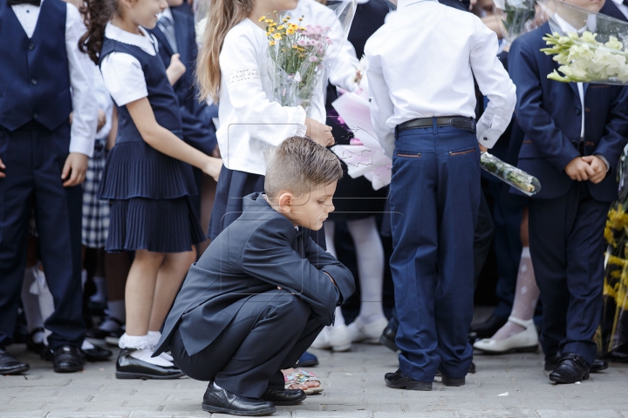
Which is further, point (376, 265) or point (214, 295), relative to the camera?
point (376, 265)

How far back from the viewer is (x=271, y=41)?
6.39 meters

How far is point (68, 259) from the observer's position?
828 centimetres

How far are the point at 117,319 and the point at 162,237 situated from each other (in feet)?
6.74

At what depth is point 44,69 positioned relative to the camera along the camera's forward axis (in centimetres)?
809

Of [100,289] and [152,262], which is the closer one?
[152,262]

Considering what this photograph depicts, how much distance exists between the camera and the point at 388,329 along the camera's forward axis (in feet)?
28.0

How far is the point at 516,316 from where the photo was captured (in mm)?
8898

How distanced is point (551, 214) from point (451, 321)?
102 centimetres

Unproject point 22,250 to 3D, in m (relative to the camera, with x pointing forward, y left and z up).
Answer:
(8.16, 1.49, -0.21)

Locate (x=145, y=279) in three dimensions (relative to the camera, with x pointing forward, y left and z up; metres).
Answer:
(7.91, 0.83, -0.35)

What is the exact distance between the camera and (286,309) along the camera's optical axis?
18.7ft

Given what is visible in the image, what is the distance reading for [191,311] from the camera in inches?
231

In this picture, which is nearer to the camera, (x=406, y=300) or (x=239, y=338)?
(x=239, y=338)

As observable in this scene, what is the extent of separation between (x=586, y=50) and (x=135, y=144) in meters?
2.47

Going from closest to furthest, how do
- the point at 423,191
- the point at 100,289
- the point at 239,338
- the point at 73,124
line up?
the point at 239,338 → the point at 423,191 → the point at 73,124 → the point at 100,289

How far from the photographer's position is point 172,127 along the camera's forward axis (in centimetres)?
803

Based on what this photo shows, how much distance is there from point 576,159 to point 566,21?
0.65 m

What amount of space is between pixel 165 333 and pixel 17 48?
252 cm

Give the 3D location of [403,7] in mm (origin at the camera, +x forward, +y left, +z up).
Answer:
(7066, -395, 892)

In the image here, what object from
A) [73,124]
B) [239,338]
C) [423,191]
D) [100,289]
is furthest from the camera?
[100,289]

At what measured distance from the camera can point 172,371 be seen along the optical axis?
7.70 meters

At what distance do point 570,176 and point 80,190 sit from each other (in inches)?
105
